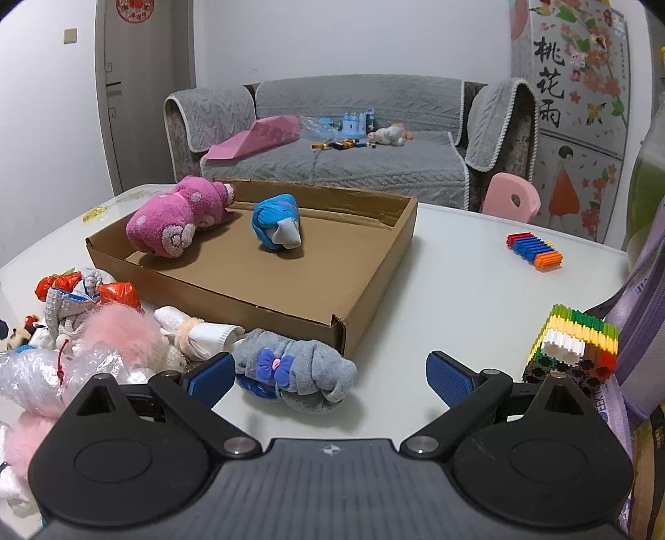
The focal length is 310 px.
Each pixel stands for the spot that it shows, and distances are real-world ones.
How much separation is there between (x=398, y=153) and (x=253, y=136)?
59.3cm

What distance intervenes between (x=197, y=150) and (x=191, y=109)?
0.21 metres

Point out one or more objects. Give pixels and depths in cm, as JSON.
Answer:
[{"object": "blue rolled sock", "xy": [274, 224], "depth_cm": 29.2}, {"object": "shallow cardboard box", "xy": [366, 287], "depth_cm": 19.2}, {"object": "pink rolled sock", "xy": [175, 216], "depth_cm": 29.1}, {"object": "purple bow", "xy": [267, 366], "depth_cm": 15.4}]

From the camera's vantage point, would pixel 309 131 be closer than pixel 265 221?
No

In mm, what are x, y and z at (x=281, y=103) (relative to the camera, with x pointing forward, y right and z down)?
(1530, -286, -1021)

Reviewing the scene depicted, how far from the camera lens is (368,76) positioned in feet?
4.39

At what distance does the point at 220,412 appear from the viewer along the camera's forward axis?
17.0cm

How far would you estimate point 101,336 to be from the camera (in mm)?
148

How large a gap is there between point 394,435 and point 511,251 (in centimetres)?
27.4

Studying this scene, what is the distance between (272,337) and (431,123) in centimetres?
149.6

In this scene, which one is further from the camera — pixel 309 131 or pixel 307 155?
pixel 309 131

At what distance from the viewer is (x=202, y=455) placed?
0.05 metres

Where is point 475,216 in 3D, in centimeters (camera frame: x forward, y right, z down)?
(40.6, 20.8, -9.7)

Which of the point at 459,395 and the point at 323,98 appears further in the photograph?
the point at 323,98

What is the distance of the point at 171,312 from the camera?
203 millimetres

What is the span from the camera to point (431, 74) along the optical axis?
1295mm

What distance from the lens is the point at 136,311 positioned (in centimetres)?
18.1

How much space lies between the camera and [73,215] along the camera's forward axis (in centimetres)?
115.5
